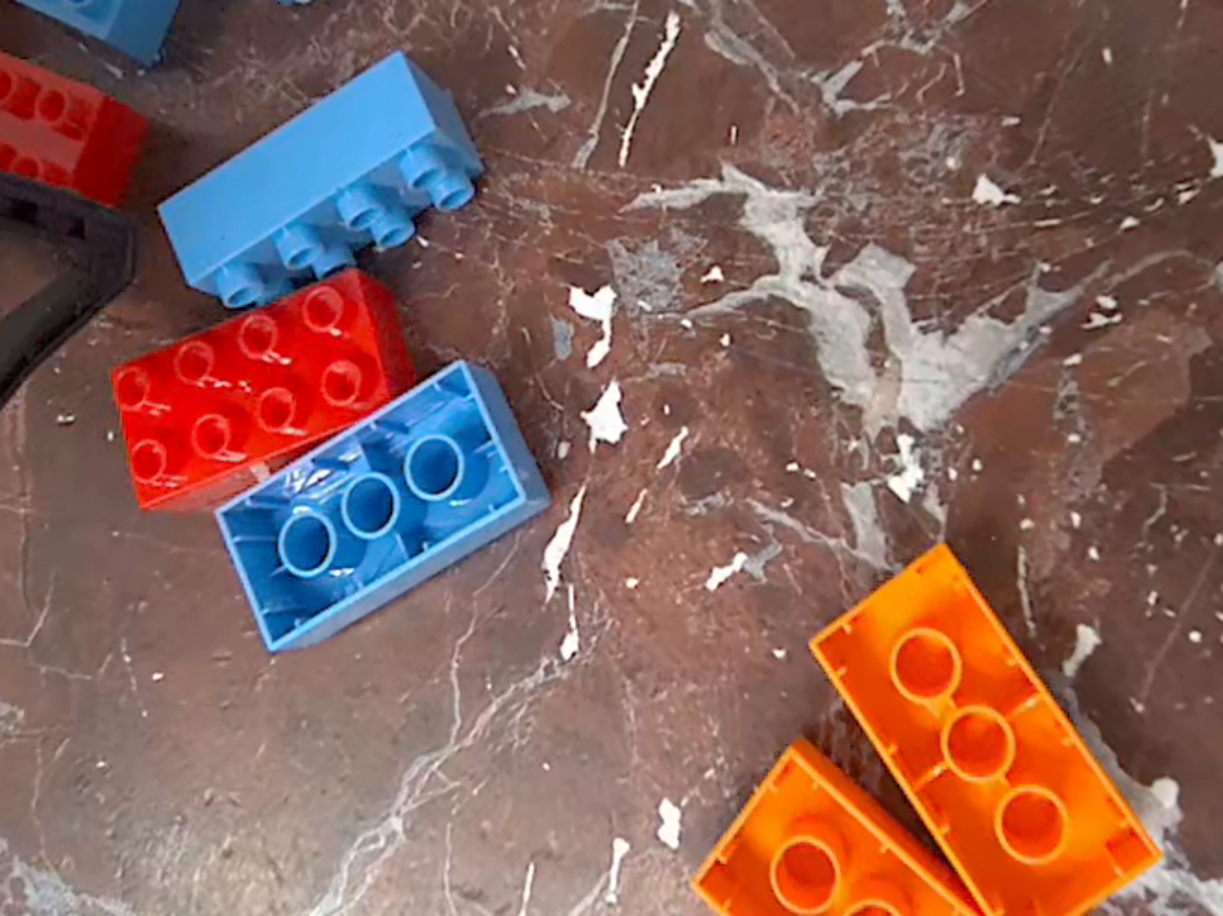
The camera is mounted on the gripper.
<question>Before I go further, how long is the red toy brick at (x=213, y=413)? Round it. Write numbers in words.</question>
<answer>Seven centimetres.</answer>
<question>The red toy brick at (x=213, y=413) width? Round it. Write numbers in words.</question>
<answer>Three centimetres.</answer>
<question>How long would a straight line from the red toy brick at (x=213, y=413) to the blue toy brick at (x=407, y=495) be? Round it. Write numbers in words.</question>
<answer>Five centimetres.</answer>
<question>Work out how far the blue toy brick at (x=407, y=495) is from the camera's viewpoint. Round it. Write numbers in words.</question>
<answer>Twenty-seven centimetres.</answer>
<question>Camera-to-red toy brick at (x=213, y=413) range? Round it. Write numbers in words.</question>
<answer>Twenty-seven centimetres.</answer>
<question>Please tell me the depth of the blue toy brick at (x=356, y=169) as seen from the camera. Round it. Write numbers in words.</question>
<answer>Twenty-seven centimetres.</answer>
